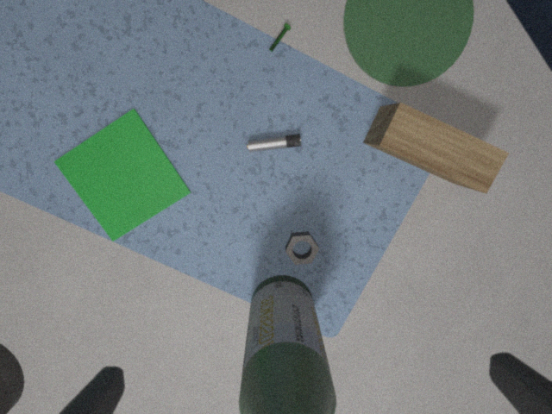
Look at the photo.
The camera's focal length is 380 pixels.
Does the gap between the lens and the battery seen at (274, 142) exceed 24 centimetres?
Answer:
yes
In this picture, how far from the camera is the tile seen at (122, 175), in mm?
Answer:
325
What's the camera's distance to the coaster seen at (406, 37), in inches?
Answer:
12.0
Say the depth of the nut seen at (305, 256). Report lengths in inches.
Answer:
13.2
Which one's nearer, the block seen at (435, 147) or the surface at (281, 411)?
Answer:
surface at (281, 411)
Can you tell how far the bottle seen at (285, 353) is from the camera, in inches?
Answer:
9.0
